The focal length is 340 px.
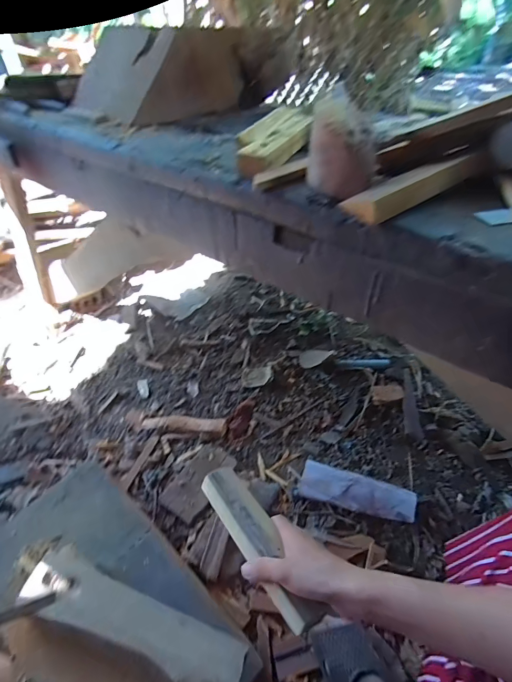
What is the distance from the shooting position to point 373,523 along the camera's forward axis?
69.3 centimetres

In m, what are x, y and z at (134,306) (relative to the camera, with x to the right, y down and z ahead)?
(-0.429, -0.123, 1.216)

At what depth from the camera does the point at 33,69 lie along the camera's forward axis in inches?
71.30

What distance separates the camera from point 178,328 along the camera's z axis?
1.177 metres

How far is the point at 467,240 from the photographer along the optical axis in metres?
0.350

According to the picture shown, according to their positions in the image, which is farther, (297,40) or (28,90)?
(297,40)

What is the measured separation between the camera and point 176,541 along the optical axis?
66.7 cm

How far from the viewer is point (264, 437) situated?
2.823 feet

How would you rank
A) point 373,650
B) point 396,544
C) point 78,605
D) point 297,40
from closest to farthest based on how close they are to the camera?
point 78,605 < point 373,650 < point 396,544 < point 297,40

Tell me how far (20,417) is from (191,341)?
0.508 metres

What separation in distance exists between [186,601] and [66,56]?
2566 mm

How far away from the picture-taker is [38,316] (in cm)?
120.4

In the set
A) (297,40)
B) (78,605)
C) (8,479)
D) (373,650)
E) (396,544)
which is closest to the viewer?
(78,605)

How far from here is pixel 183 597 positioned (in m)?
0.485

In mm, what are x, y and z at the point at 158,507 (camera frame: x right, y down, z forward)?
(-205, 352, 726)

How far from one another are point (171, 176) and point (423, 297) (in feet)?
1.334

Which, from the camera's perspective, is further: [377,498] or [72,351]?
[72,351]

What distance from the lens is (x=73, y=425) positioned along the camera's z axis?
0.906m

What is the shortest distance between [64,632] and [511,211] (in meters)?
0.707

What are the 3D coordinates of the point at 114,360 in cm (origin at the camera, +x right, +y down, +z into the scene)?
(-43.6, 5.9, 106.1)

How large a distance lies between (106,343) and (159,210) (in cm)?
63.5

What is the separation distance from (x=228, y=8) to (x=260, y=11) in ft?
0.658
